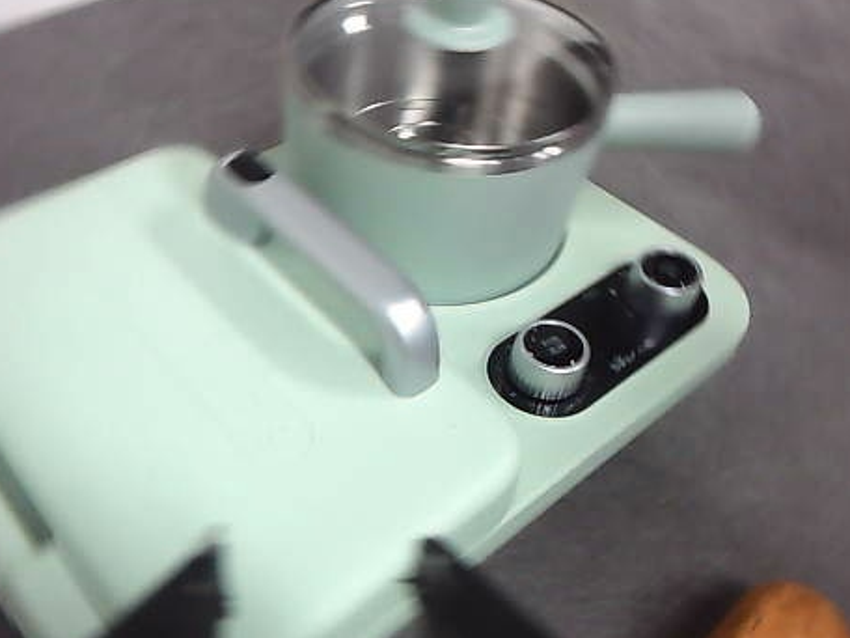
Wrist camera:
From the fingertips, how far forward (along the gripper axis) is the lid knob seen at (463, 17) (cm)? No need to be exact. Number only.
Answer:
30
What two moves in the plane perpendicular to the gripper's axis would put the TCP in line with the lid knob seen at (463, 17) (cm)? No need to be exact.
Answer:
right 6 and up 8
